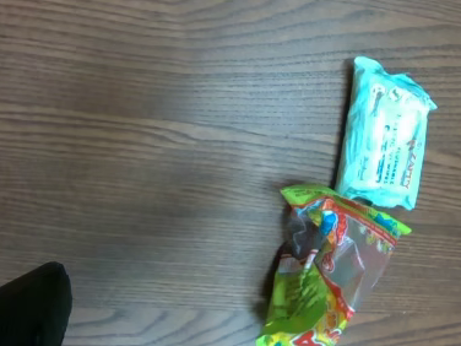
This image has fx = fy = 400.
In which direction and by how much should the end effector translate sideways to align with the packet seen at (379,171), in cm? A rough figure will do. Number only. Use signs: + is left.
-9
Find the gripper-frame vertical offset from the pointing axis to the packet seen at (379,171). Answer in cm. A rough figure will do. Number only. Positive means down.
10
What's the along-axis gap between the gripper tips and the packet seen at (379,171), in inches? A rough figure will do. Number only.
9
